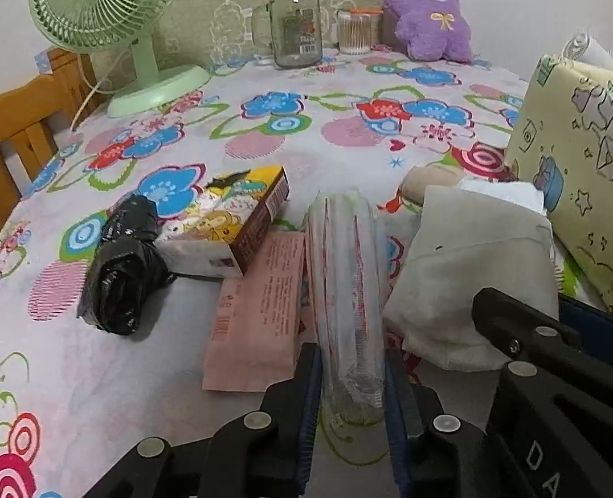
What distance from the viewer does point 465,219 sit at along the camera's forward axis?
0.14m

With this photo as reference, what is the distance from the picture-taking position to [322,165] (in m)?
0.26

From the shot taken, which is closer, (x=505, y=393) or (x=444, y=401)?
(x=505, y=393)

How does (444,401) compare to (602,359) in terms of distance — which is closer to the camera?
(602,359)

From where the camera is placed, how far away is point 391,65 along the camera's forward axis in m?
0.46

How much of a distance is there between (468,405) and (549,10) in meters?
0.90

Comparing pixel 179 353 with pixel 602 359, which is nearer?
pixel 602 359

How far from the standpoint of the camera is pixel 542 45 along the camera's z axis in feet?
1.97

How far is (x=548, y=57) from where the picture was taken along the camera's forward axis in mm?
148

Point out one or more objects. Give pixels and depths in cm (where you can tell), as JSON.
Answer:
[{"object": "rolled black plastic bag", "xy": [122, 265], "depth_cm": 13.9}, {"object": "cartoon-printed box", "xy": [231, 220], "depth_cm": 17.0}, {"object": "flowered tablecloth", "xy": [287, 134], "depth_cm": 30.3}, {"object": "pink packet", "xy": [259, 311], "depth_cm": 15.6}, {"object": "beige roll", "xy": [430, 180]}]

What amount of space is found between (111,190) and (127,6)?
0.806 ft

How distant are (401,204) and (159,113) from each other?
1.168ft

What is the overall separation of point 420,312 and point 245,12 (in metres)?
0.62

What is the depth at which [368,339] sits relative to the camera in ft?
0.38

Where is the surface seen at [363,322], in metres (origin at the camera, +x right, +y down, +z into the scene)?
(0.020, 0.025, 0.118)

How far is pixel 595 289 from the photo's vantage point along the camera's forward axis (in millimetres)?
147

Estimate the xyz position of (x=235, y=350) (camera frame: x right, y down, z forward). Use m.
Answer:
(-0.031, 0.044, 0.146)

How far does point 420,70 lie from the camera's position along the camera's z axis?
0.44 m
